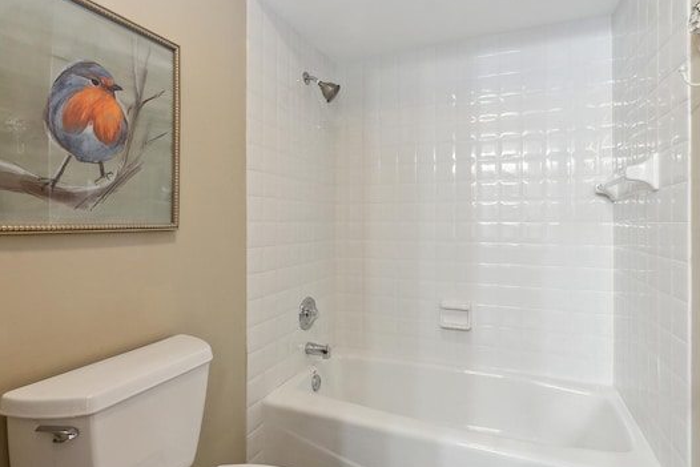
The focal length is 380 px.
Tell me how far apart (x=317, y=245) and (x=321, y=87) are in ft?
2.70

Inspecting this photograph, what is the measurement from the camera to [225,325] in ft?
4.82

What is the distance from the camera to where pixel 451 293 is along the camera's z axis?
202cm

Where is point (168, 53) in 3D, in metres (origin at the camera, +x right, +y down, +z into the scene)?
(-0.56, -0.56, 1.21)

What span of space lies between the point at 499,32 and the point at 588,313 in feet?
4.72

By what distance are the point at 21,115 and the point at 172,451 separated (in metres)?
0.91

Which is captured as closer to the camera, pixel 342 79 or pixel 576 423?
pixel 576 423

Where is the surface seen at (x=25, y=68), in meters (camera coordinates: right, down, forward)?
(-0.71, -0.36, 0.86)

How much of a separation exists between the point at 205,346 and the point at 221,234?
451mm

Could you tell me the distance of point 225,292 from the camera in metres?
1.47

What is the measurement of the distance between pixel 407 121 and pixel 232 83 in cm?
100

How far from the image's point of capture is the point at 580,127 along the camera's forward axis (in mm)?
1759

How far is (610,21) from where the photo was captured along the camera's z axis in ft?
5.58

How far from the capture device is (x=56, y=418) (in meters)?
0.82

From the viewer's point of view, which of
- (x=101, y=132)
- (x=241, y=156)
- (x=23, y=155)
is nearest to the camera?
(x=23, y=155)

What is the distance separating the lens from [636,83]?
4.53ft

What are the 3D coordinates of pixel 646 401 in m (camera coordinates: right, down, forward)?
(1.04, 0.59, 1.31)

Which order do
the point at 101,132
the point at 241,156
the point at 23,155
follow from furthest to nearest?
the point at 241,156, the point at 101,132, the point at 23,155

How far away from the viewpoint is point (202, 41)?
4.42 ft

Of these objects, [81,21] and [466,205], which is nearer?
[81,21]

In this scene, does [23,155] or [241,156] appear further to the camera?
[241,156]

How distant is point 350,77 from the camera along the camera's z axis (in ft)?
7.35

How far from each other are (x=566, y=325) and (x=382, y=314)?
0.93m
